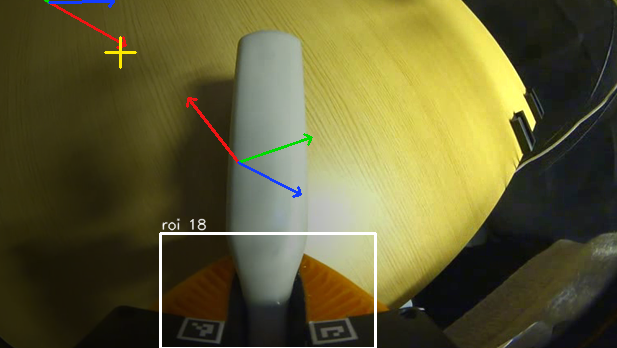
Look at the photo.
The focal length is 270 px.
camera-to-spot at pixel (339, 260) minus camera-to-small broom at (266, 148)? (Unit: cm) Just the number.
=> 9.4
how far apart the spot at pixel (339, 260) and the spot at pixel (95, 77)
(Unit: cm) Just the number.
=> 24.7
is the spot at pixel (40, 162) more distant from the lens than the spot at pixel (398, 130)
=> Nope.
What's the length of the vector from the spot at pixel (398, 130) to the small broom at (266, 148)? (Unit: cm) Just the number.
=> 15.8
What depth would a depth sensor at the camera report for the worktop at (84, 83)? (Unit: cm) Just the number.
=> 13.0
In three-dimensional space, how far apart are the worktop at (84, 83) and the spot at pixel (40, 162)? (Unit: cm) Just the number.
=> 7.9
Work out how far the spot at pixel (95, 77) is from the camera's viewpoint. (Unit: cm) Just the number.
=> 13.3
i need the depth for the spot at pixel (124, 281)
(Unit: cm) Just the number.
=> 13.7
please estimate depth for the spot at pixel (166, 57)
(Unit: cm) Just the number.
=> 15.6
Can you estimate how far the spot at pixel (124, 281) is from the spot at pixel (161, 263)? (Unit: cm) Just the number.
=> 3.6
